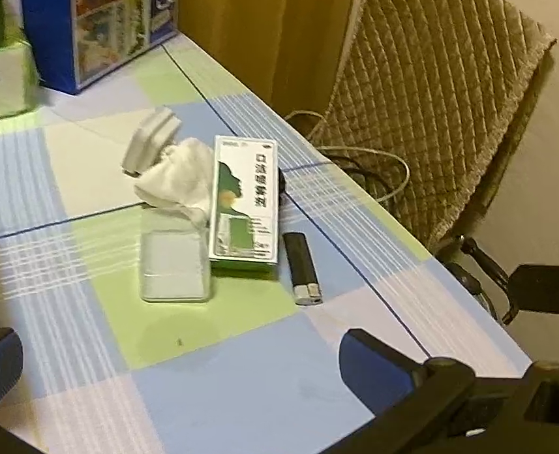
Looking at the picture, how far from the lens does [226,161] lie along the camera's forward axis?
41.9 centimetres

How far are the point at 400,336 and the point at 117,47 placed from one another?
537 mm

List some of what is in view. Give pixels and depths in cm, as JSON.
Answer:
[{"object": "black lighter", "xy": [303, 269], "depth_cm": 42.3}, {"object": "checked table", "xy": [196, 388], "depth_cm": 32.4}, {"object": "white cloth", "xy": [176, 182], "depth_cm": 43.4}, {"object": "flat white case", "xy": [174, 267], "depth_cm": 40.6}, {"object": "white clip", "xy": [151, 132], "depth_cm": 44.9}, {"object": "quilted chair", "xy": [430, 94], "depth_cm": 88.8}]

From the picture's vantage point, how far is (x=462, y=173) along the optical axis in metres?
0.858

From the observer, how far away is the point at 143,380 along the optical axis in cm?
31.9

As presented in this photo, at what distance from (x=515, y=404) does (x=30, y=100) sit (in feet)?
1.993

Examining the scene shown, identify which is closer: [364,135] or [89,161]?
[89,161]

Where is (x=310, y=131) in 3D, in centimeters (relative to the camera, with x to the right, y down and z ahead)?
(8.3, -23.9, 121.7)

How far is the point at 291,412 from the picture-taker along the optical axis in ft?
1.061

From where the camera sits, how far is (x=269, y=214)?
0.410 metres

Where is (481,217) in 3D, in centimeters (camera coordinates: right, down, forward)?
(42.4, -1.7, 95.8)

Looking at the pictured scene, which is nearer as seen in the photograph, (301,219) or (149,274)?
(149,274)

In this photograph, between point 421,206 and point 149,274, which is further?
point 421,206

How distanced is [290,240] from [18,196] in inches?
10.63

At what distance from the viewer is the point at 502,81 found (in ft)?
2.475

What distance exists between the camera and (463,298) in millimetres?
442

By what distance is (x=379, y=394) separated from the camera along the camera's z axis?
0.111 m

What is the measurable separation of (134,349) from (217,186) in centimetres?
15.4
